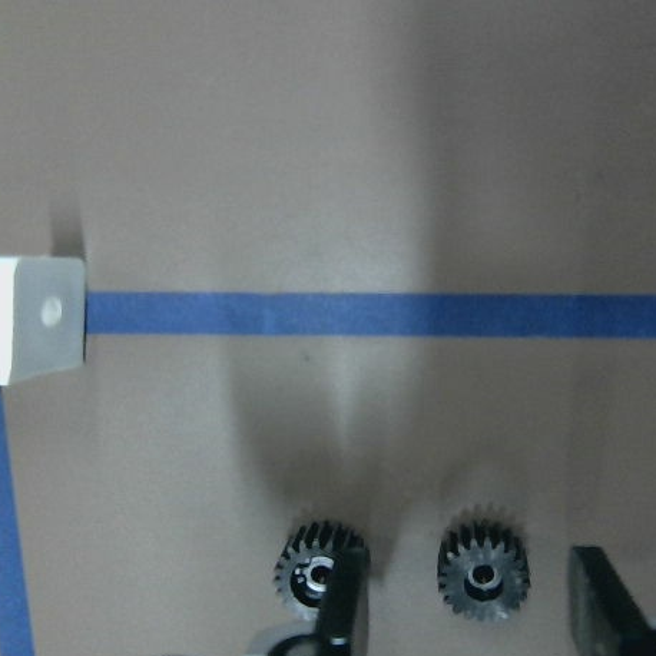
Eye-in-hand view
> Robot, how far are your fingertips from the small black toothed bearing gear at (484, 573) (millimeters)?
5 mm
